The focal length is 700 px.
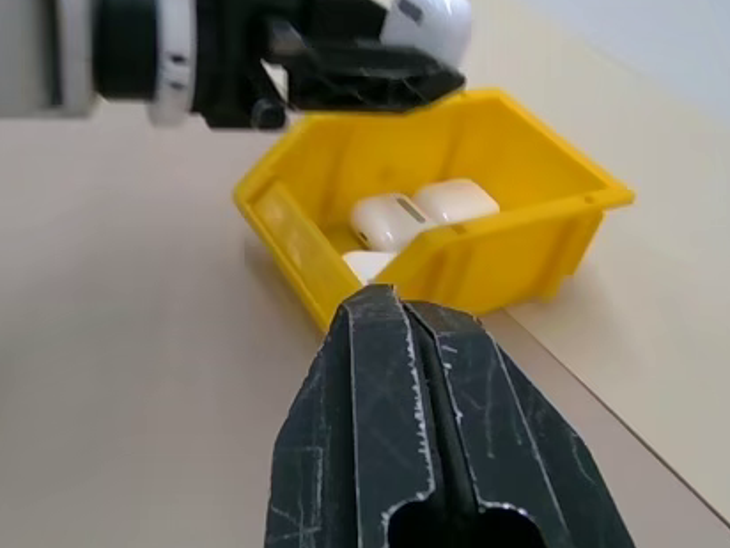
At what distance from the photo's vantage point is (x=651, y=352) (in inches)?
15.53

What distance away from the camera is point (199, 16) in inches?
9.66

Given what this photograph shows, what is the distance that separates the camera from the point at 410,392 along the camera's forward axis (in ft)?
0.220

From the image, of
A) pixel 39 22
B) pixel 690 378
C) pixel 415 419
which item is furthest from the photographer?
pixel 690 378

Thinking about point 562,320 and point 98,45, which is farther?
point 562,320

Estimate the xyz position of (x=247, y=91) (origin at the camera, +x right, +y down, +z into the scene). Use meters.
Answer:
(-0.045, -0.070, 0.267)

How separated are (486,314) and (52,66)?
249mm

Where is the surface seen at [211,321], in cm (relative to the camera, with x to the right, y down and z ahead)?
(-7.4, 2.3, 33.5)

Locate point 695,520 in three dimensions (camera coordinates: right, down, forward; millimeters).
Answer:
(148, 110, 314)

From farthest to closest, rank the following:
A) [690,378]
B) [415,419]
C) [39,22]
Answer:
[690,378], [39,22], [415,419]

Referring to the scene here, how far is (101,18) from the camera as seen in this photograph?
0.239m

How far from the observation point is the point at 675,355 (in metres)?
0.398

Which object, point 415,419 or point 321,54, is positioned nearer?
point 415,419

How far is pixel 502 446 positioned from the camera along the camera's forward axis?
6.3cm

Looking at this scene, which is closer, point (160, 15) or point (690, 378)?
point (160, 15)

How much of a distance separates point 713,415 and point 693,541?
8.7 cm

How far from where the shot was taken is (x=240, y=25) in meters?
0.248

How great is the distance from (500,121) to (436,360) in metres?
0.383

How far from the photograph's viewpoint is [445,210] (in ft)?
1.350

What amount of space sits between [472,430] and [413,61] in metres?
0.238

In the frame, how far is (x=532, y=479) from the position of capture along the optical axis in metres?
0.061

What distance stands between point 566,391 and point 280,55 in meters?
0.218

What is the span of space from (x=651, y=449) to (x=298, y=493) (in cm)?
32.1
